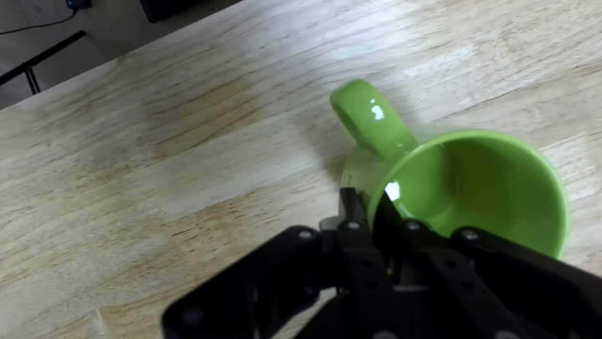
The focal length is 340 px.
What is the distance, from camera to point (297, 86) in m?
0.273

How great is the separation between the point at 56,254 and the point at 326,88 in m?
0.281

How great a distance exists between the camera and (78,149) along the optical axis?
11.43 inches

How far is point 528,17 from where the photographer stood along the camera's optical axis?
0.837ft

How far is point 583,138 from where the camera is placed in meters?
0.270

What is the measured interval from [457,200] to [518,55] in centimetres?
12.3

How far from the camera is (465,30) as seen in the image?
0.849 ft

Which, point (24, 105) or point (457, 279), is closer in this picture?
point (457, 279)

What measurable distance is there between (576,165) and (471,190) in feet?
0.389

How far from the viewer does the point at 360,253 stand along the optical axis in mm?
103

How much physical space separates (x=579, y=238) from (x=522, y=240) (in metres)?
0.157

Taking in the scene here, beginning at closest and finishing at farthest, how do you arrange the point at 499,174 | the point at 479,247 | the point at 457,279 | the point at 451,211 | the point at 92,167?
1. the point at 457,279
2. the point at 479,247
3. the point at 499,174
4. the point at 451,211
5. the point at 92,167

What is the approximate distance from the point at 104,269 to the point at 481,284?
32.1 centimetres

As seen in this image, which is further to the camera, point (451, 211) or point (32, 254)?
point (32, 254)

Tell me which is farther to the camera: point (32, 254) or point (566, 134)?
point (32, 254)

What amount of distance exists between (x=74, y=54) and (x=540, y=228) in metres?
1.151

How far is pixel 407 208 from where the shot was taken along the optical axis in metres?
0.254

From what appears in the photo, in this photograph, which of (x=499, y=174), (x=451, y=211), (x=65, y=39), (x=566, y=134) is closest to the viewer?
(x=499, y=174)

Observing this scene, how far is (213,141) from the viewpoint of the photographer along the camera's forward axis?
0.284 meters

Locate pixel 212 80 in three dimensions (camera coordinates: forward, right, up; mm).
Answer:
(275, -71, 72)

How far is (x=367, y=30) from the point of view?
262 mm

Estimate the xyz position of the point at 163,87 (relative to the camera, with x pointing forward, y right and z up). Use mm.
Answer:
(277, -112, 67)

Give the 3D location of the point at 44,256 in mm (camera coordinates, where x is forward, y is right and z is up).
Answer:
(311, -232, -77)
